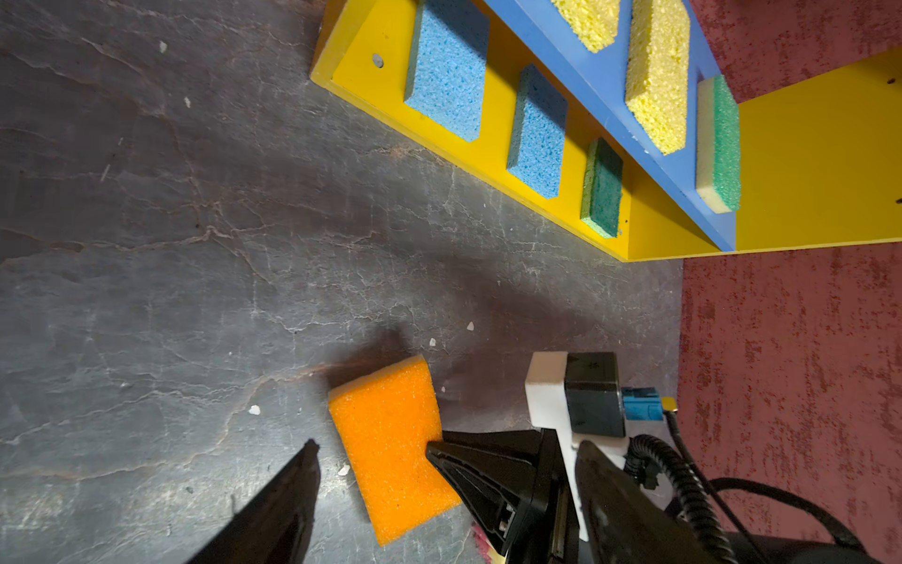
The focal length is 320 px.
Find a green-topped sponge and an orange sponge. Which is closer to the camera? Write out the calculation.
Green-topped sponge: pixel (719, 186), depth ≈ 31.0 cm
Orange sponge: pixel (383, 408), depth ≈ 21.9 cm
Comparison: 21.9 < 31.0
Closer: orange sponge
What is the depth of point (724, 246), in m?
0.406
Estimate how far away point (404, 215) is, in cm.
27.9
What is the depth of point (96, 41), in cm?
16.9
